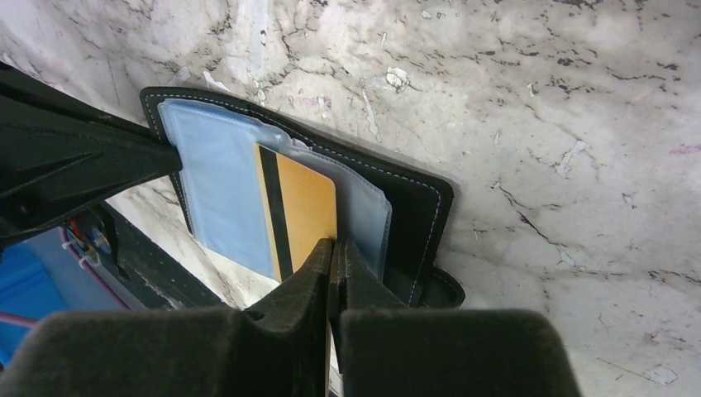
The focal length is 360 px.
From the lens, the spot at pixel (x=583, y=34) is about 9 cm away.
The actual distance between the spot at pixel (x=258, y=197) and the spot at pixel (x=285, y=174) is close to 3 cm.
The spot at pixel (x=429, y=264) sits 14 cm from the camera.
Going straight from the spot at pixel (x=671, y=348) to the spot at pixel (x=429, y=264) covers 8 cm.
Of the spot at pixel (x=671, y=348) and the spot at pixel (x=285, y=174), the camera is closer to the spot at pixel (x=671, y=348).
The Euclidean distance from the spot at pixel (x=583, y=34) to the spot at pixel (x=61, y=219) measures 23 cm.
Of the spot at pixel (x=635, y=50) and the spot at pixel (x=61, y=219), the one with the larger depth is the spot at pixel (x=61, y=219).
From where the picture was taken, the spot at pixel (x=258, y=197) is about 18 cm away.
